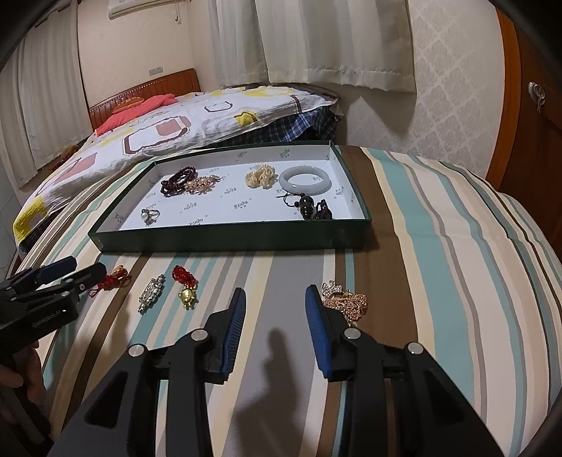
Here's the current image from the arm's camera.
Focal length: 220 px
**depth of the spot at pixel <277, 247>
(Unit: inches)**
8 inches

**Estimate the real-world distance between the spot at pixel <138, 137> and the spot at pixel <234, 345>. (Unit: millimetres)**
821 millimetres

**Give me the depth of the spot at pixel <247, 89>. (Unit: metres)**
1.10 metres

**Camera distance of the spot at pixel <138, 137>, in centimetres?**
60 centimetres

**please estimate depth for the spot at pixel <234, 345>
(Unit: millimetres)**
80 millimetres

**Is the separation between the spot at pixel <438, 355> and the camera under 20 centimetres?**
yes

